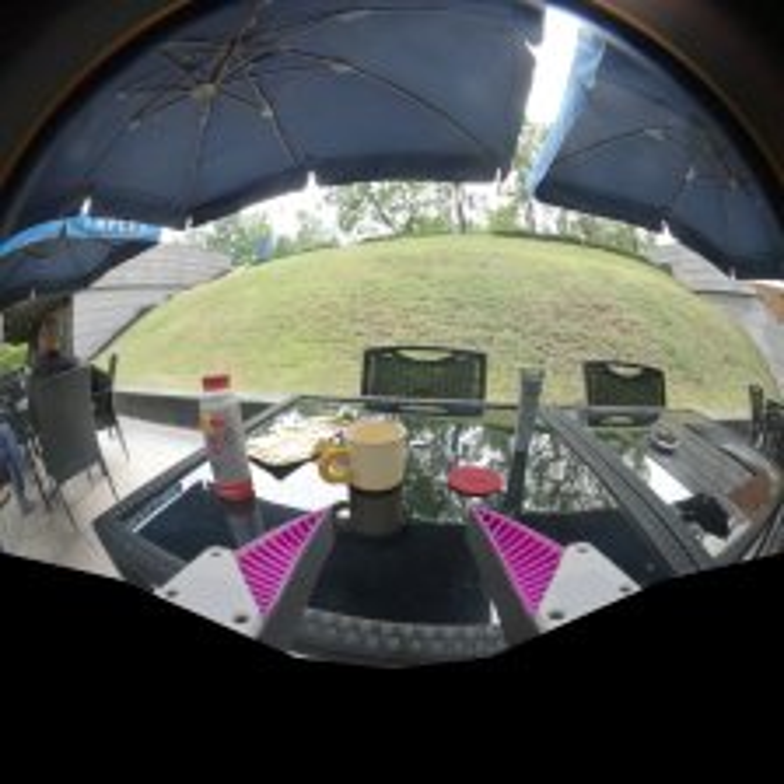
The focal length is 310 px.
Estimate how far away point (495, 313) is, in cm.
364.4
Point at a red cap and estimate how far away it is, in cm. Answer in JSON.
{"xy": [222, 379], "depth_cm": 36.3}
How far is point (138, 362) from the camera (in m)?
3.874
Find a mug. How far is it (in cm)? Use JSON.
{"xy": [372, 453], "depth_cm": 40.1}
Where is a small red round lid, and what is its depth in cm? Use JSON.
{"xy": [470, 481], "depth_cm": 45.2}
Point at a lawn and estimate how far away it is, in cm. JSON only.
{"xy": [302, 323], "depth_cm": 385.0}
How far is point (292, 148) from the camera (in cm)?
141.5
